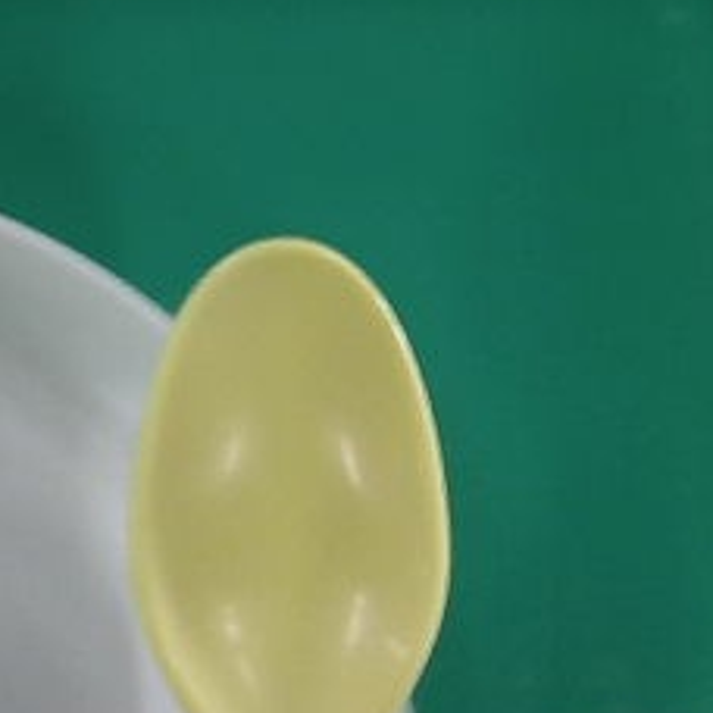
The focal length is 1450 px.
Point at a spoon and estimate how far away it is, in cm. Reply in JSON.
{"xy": [292, 498], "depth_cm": 14.7}
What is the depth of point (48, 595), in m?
0.189
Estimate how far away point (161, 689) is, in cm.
18.7
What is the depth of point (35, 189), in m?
0.199
